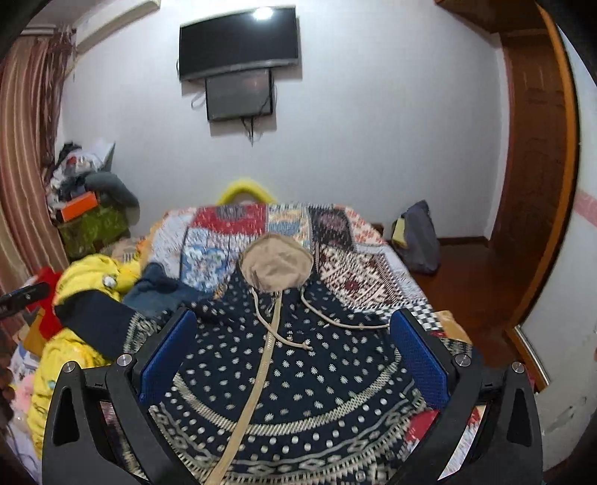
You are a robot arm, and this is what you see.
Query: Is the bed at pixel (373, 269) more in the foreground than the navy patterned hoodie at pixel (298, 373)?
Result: nope
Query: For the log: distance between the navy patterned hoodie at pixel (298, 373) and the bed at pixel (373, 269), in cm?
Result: about 37.5 centimeters
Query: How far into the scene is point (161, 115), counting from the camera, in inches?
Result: about 44.7 inches
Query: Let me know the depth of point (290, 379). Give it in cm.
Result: about 29.3 centimeters
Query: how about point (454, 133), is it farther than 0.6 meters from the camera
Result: yep
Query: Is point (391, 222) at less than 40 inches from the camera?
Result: nope
